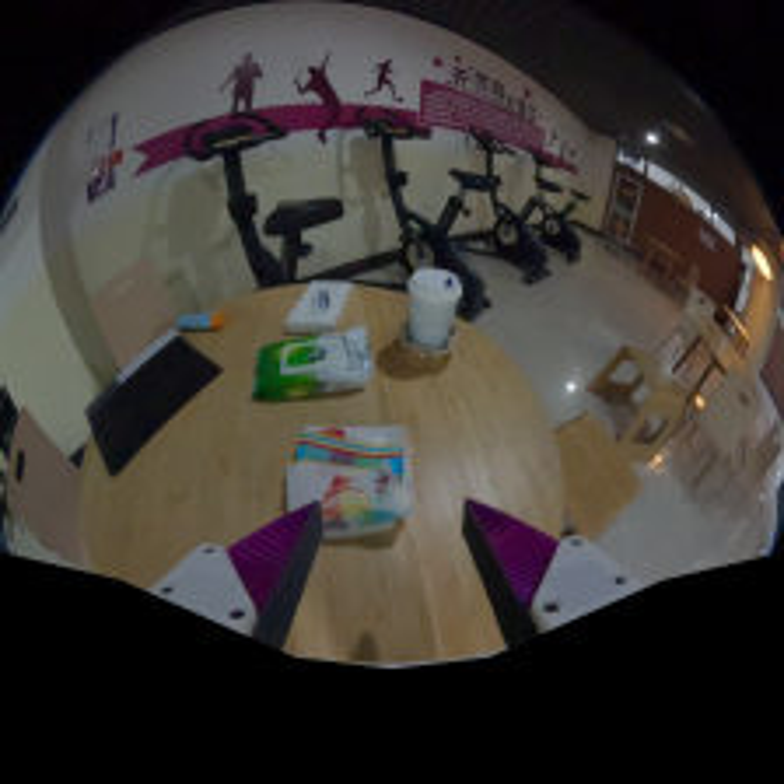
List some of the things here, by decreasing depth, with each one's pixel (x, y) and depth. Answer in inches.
1. wooden chair: [600, 481]; 30.5 in
2. white box: [306, 316]; 23.9 in
3. blue and orange object: [211, 320]; 23.9 in
4. cardboard cup holder: [425, 358]; 21.7 in
5. green wet wipes pack: [341, 362]; 19.5 in
6. white paper cup: [432, 292]; 18.2 in

